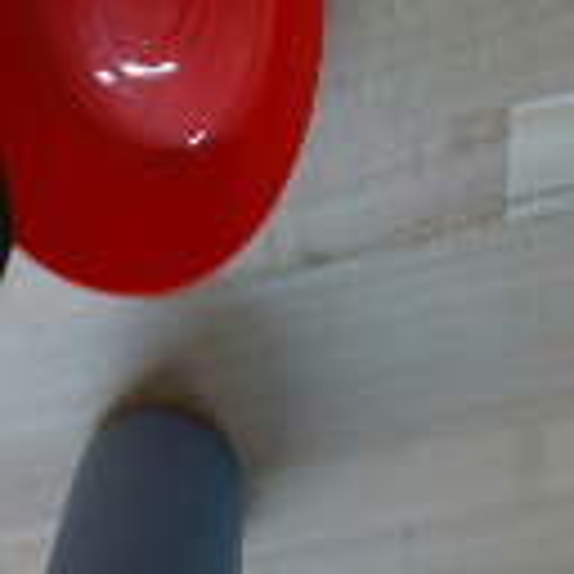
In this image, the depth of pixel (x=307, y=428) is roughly 9.0 inches.
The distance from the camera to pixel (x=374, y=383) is 8.8 inches.
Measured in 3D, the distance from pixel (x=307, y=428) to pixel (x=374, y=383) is 1.2 inches.
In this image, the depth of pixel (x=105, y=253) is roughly 6.5 inches.
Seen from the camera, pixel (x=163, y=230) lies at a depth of 6.7 inches.
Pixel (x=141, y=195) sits 6.9 inches from the camera.
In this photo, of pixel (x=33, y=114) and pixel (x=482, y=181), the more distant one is pixel (x=482, y=181).
